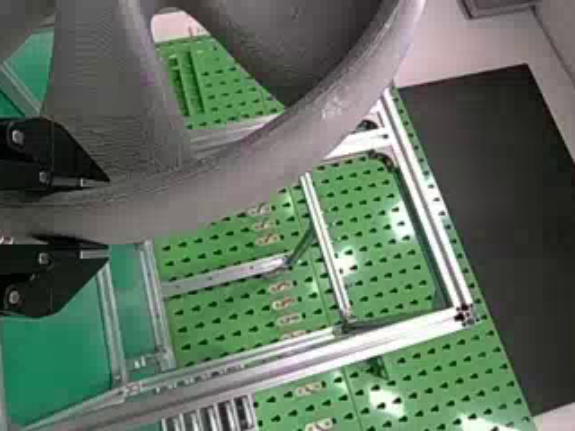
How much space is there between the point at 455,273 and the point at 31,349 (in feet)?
1.511

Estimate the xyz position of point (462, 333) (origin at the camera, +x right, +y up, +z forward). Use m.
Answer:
(0.531, -0.359, 1.204)

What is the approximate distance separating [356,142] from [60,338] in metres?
0.454

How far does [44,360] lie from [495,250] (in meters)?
1.363

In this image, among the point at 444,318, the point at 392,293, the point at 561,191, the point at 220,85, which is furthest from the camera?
the point at 561,191

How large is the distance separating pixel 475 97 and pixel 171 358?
1440 mm

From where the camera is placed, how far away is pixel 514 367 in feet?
4.122

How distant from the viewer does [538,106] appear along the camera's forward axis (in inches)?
62.09

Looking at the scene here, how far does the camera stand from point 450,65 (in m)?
1.625

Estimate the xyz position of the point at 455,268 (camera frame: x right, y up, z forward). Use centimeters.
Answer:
(15.8, -5.0, 37.6)

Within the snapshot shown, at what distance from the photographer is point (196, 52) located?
4.572 feet

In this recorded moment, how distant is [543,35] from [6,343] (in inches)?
85.34

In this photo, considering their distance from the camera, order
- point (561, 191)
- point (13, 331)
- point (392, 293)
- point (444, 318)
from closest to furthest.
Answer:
point (444, 318) < point (13, 331) < point (392, 293) < point (561, 191)

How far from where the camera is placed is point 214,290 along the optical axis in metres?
1.150

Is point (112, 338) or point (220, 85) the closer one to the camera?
point (112, 338)

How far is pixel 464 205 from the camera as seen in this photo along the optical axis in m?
1.396

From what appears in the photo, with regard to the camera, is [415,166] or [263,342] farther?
[263,342]

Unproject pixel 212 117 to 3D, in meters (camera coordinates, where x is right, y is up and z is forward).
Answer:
(-0.258, 0.336, 1.323)

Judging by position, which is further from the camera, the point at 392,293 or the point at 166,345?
the point at 392,293

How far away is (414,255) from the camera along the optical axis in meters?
1.261

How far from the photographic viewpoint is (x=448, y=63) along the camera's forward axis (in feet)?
5.336

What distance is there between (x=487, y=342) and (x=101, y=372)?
1097mm

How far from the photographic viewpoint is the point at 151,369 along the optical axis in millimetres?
866
